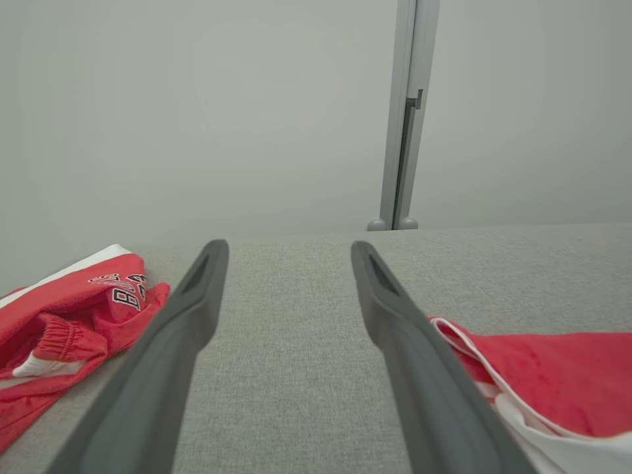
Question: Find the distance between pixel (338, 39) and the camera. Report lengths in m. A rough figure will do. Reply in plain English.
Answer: Looking through the camera, pixel (338, 39) is about 0.53 m away.

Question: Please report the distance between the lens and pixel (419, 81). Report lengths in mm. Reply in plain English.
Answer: From the viewpoint of this photo, pixel (419, 81) is 576 mm away.

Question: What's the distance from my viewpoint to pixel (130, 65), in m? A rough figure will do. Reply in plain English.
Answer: Pixel (130, 65) lies at roughly 0.53 m from the camera.

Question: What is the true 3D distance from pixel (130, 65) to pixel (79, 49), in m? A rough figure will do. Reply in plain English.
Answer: The actual distance between pixel (130, 65) and pixel (79, 49) is close to 0.09 m.

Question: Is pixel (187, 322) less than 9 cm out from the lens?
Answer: Yes

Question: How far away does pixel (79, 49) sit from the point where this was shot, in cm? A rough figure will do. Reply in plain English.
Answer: Relative to the camera, pixel (79, 49) sits at a depth of 51 cm.

